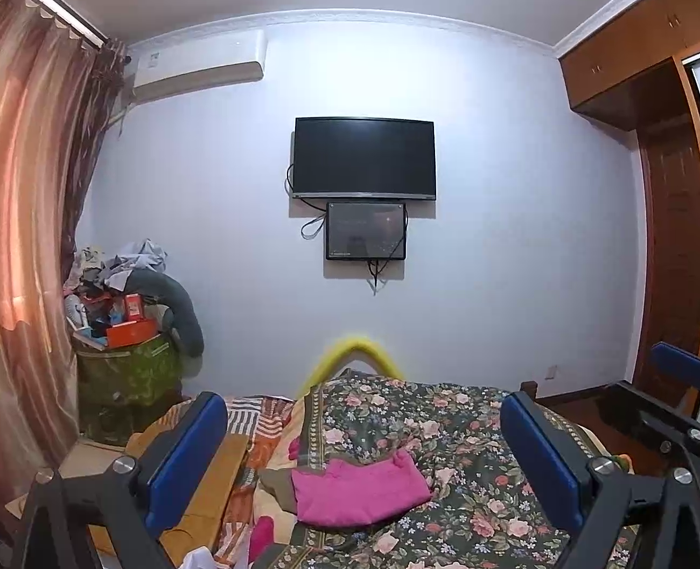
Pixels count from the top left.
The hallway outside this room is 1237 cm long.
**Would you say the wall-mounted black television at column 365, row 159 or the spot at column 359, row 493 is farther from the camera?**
wall-mounted black television

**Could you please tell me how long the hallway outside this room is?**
1237 cm

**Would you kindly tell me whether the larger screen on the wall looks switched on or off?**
The larger screen is dark and looks switched off.

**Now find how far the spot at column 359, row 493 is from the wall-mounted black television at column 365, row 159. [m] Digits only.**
1.48

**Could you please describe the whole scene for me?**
This looks like a bedroom with a bed covered in floral fabric, with a piece of pink cloth lying on top. Two dark screens hang on the pale wall beyond it, with an air conditioner up in the left corner and a pile of clothes and other items below. A curtain hangs on the left, brown wooden cabinetry is on the right, and black and blue gripper parts show at the bottom edges.

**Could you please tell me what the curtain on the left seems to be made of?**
The curtain seems to be made of a slightly shiny fabric.

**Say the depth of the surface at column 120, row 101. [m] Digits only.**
1.56

